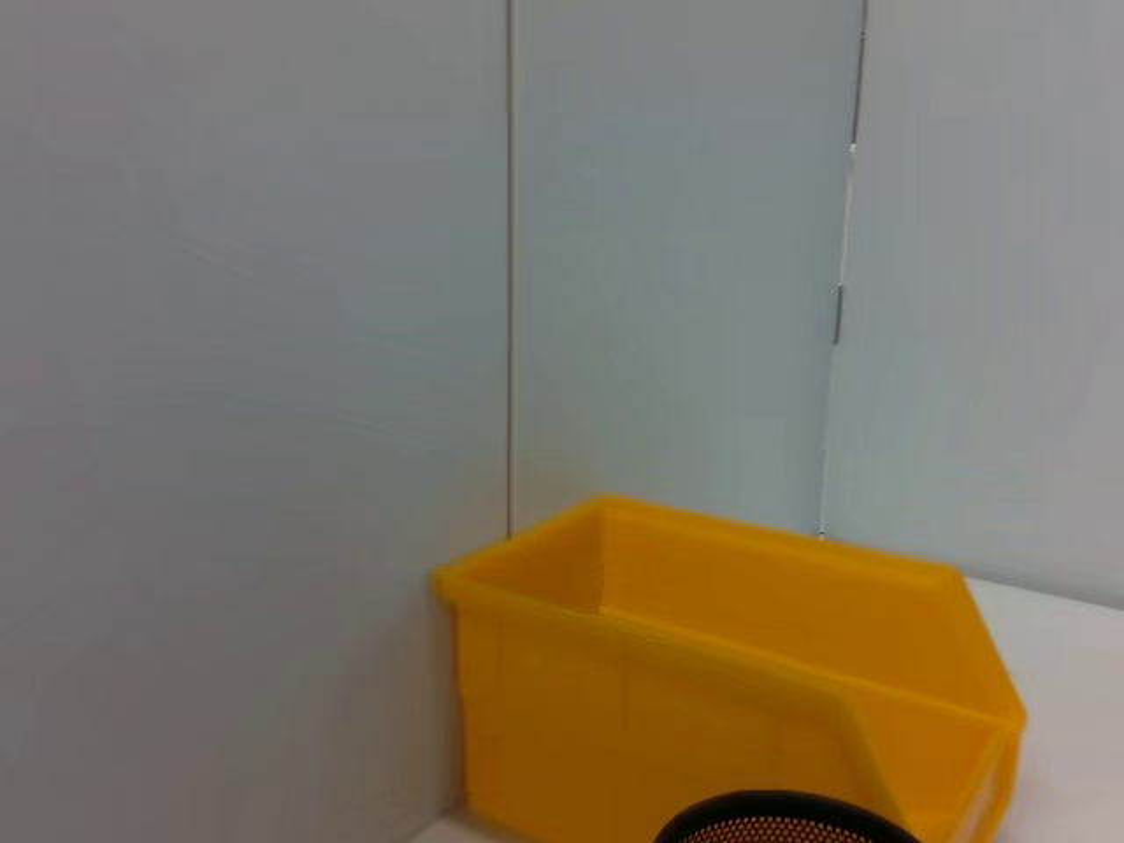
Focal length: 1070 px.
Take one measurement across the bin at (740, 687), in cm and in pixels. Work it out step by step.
Real span ≈ 23.6 cm
Edges: (455, 670), (1007, 670)
Apparent span = 1007 − 455 = 552 px
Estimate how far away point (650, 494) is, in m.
0.61
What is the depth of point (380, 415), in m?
0.42
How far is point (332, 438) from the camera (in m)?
0.40
